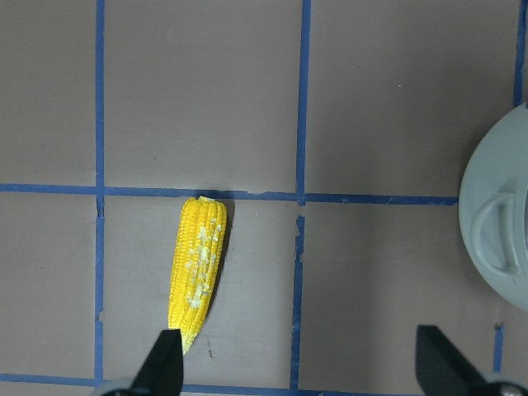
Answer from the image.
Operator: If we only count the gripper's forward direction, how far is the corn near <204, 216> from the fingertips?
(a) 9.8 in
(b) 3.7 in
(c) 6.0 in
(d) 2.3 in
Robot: (a)
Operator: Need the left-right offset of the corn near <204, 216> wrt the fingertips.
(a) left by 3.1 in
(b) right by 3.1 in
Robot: (a)
